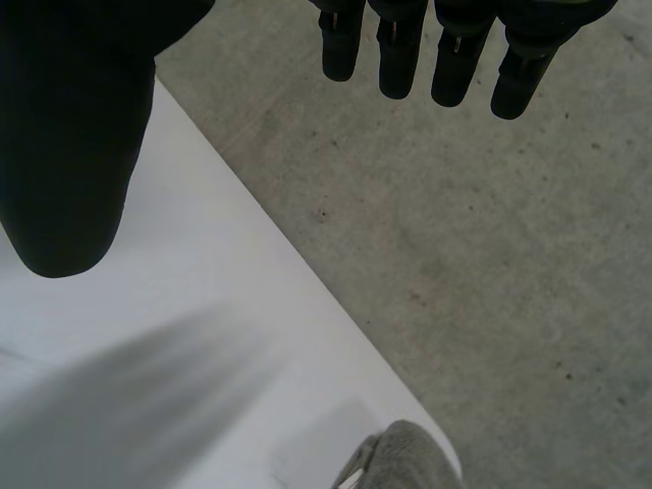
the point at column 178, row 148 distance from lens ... 58.7 cm
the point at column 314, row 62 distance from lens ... 66.6 cm
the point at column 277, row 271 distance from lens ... 56.7 cm
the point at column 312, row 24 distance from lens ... 66.2 cm
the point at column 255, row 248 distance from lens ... 56.1 cm
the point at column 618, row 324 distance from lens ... 57.2 cm
